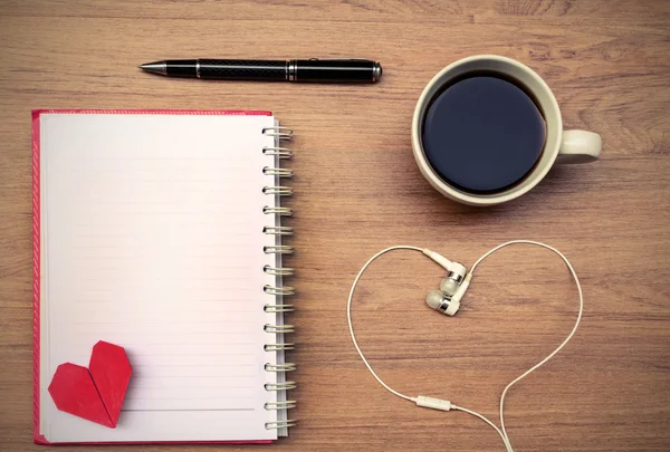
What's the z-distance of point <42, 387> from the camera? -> About 50.0 centimetres from the camera.
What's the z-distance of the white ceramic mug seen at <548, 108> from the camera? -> About 47.3 centimetres from the camera.
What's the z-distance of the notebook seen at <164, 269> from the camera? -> About 50.4 centimetres from the camera.
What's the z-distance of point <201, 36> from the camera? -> About 51.8 centimetres from the camera.
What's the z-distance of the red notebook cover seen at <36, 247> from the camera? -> About 50.2 centimetres from the camera.
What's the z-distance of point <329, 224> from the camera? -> About 51.4 centimetres from the camera.
